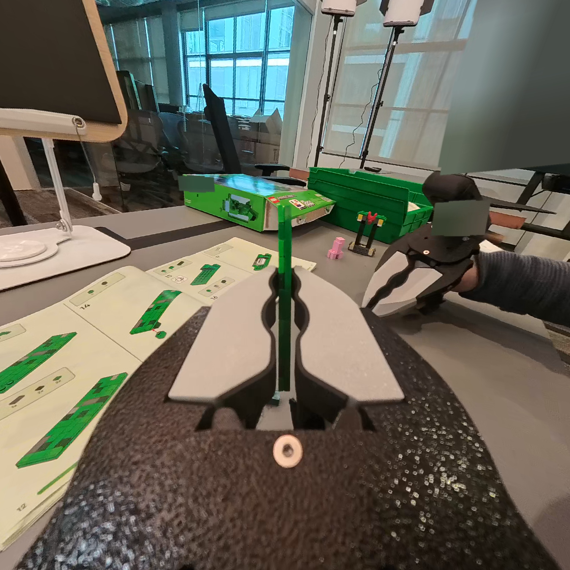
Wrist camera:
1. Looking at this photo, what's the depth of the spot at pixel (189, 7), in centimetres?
392.4cm
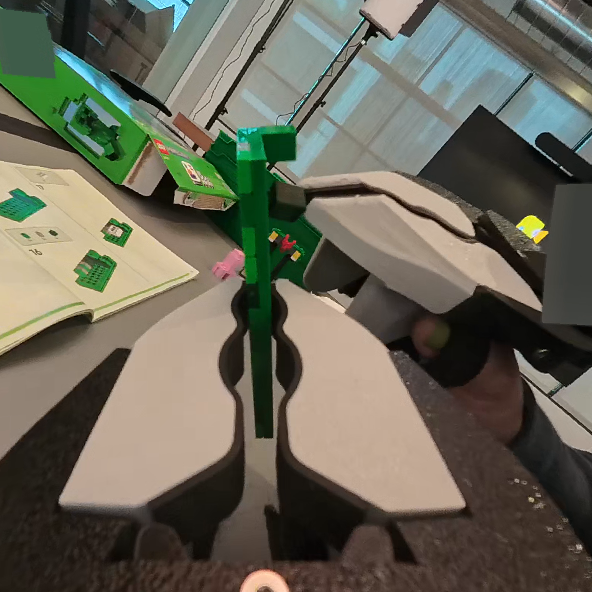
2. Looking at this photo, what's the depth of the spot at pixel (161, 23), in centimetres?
381.9cm
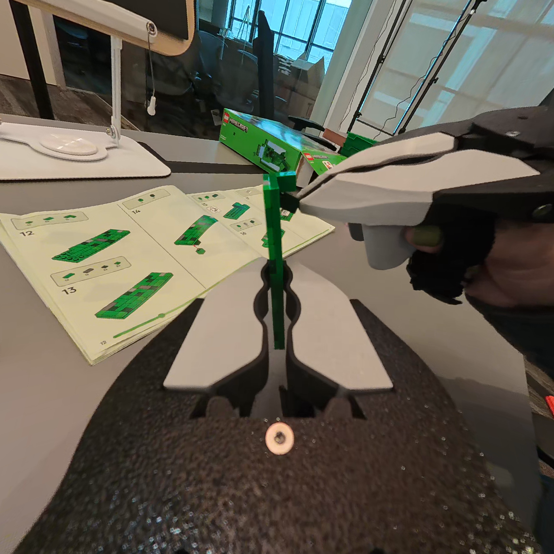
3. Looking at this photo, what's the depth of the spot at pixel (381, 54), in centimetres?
146.5cm
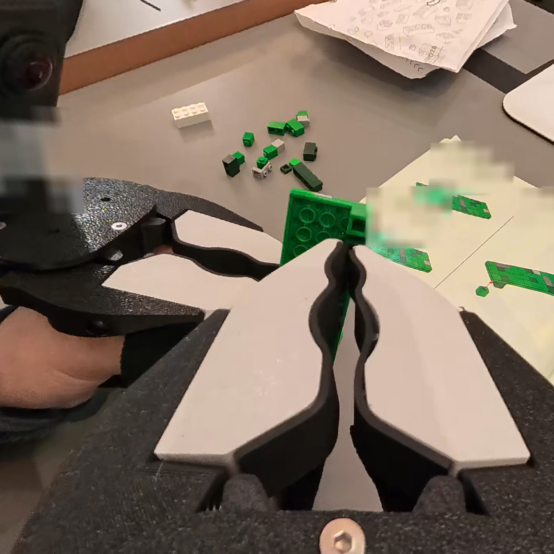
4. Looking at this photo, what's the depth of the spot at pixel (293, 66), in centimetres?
43.8cm
